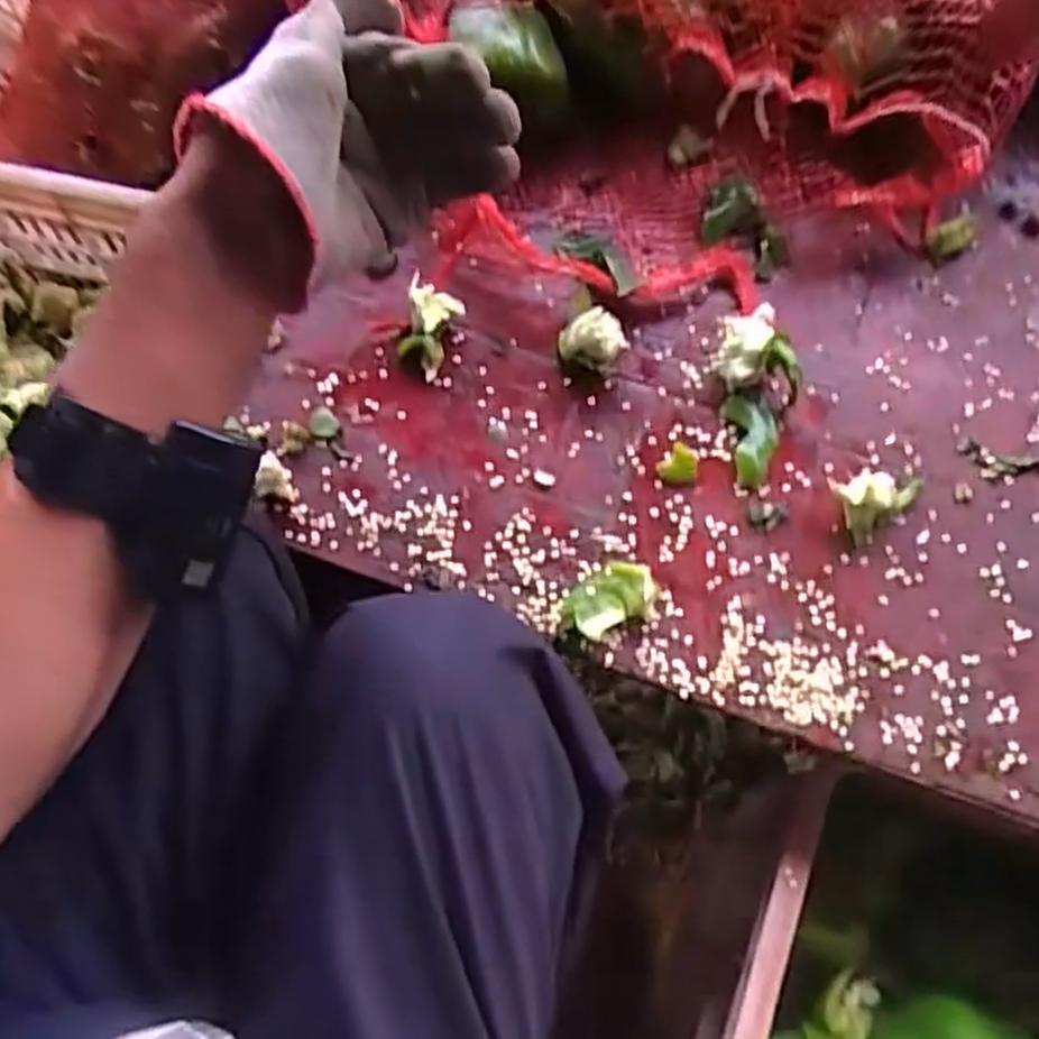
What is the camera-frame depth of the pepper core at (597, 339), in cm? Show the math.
Edge pixels: (608, 311), (565, 364)
Physical size across the line of sight ≈ 4.0 cm
Size in the image = √((608 - 565)² + (364 - 311)²) = 68 px
Focal length ≈ 860 px
Depth = focal length · physical size / size in the image = 860 · 4.0 / 68 = 50.6 cm
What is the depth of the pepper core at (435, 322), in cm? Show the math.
Edge pixels: (461, 300), (424, 381)
Physical size across the line of sight ≈ 5.3 cm
Size in the image = √((461 - 424)² + (381 - 300)²) = 89 px
Depth = focal length · physical size / size in the image = 860 · 5.3 / 89 = 51.2 cm
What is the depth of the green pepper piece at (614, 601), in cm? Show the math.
Edge pixels: (559, 627), (655, 583)
Physical size across the line of sight ≈ 5.6 cm
Size in the image = √((655 - 559)² + (627 - 583)²) = 106 px
Depth = focal length · physical size / size in the image = 860 · 5.6 / 106 = 45.4 cm
